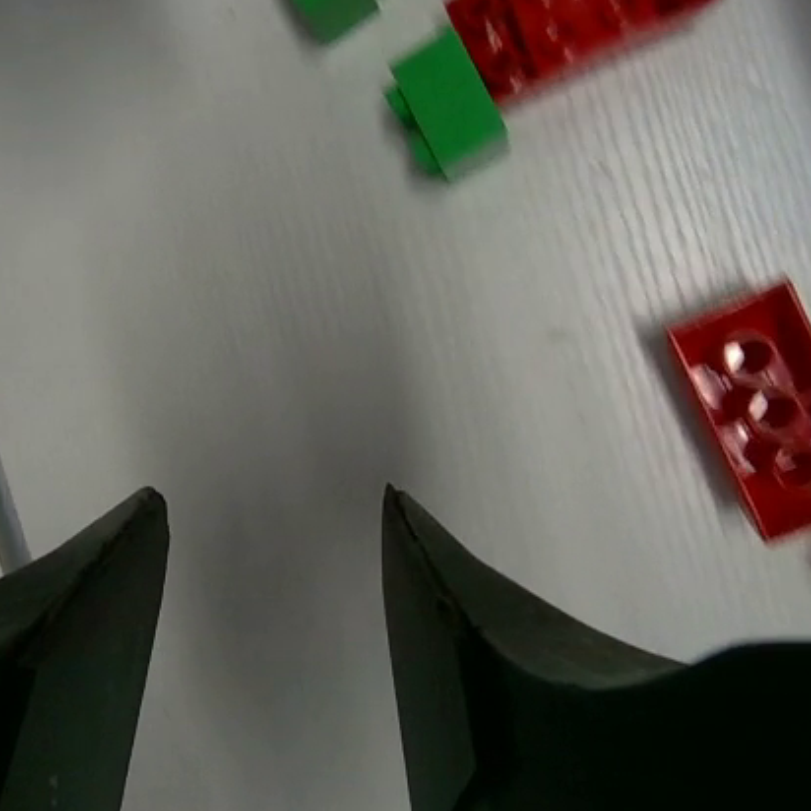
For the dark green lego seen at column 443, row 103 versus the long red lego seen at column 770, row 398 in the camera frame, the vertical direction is up.
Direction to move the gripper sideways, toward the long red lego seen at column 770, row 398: right.
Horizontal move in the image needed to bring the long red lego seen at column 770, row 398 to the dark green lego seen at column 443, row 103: left.
